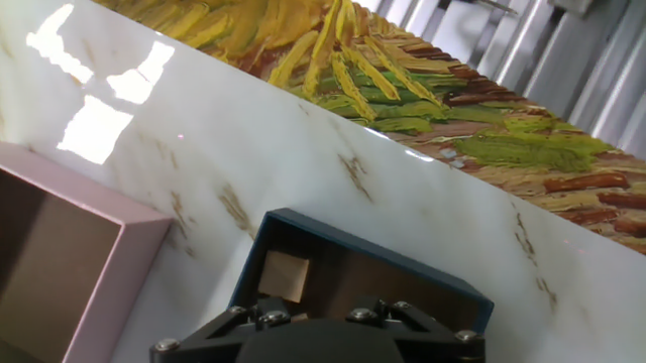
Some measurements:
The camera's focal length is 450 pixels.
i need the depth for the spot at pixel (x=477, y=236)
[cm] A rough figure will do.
34
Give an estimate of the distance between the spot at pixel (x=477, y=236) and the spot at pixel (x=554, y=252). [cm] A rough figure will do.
6
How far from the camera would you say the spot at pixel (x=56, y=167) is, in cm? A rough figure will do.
35
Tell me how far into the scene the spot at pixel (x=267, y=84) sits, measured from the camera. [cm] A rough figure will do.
35
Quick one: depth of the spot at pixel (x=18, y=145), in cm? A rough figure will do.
37
